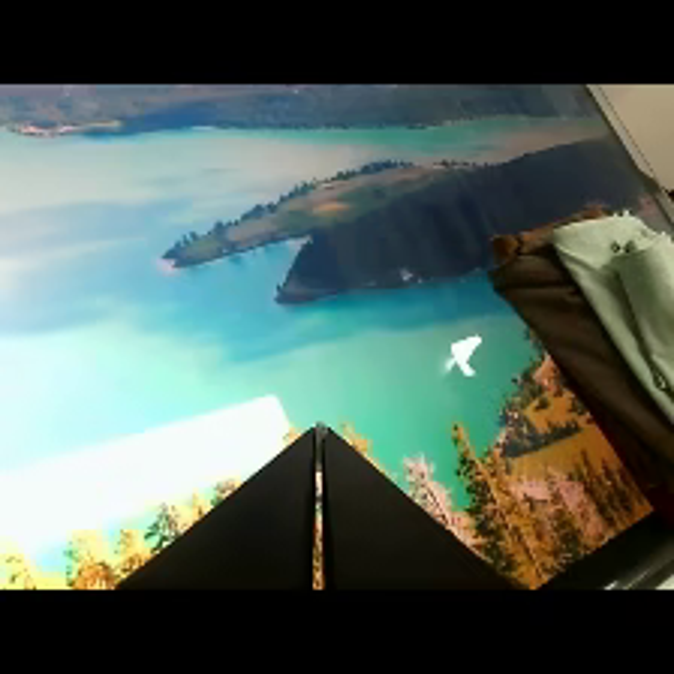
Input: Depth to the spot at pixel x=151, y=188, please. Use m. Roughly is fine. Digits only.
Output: 0.65
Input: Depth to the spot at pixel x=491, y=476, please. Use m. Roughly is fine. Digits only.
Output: 0.69
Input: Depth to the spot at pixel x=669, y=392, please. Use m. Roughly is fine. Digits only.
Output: 0.77
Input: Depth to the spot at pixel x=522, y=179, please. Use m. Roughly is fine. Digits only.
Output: 0.89
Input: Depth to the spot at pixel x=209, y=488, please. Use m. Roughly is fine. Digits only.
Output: 0.57
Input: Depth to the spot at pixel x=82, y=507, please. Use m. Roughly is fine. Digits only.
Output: 0.52
